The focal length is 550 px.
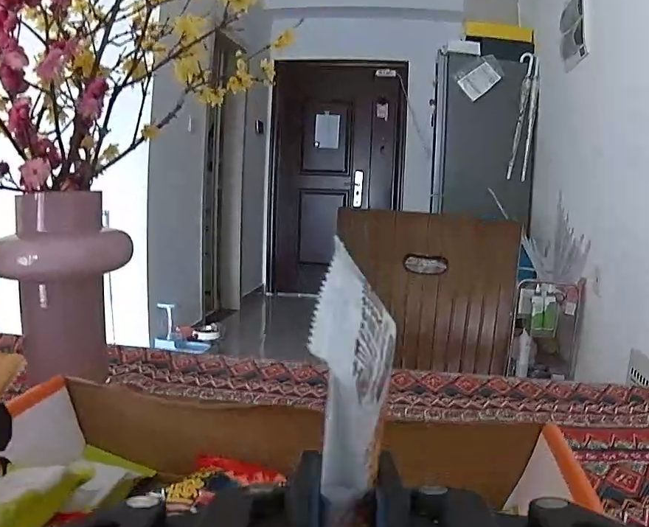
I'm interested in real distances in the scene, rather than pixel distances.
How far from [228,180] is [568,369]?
106.33 inches

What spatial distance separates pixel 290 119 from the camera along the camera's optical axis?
186.45 inches

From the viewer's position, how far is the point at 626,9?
1.428 m

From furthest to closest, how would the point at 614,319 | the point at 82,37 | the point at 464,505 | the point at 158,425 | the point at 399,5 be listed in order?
the point at 399,5
the point at 614,319
the point at 82,37
the point at 158,425
the point at 464,505

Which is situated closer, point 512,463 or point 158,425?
point 512,463

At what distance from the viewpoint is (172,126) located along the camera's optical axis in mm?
2970

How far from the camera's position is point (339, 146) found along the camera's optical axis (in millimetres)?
4727

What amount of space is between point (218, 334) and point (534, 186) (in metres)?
2.054

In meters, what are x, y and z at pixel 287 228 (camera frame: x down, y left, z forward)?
(-0.316, 0.330, 4.868)

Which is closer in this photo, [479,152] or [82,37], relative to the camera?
[82,37]

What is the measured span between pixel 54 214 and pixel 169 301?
264.8cm

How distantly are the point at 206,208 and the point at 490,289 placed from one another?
8.903ft

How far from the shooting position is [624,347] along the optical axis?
1.403 metres

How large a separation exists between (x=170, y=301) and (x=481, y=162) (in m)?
1.893

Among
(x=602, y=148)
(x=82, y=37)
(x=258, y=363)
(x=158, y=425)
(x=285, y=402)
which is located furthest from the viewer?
(x=602, y=148)

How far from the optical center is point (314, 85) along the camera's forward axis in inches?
183.36

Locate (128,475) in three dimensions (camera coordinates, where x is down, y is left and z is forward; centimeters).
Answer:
(13.0, 12.5, 31.1)

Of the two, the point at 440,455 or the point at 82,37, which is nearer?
the point at 440,455

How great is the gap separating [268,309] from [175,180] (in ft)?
4.913

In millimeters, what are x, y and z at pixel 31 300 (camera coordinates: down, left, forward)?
(27, 275, 463)

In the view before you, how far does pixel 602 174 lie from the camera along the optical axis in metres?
1.717

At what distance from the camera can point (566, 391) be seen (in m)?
0.546

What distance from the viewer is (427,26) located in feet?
13.936
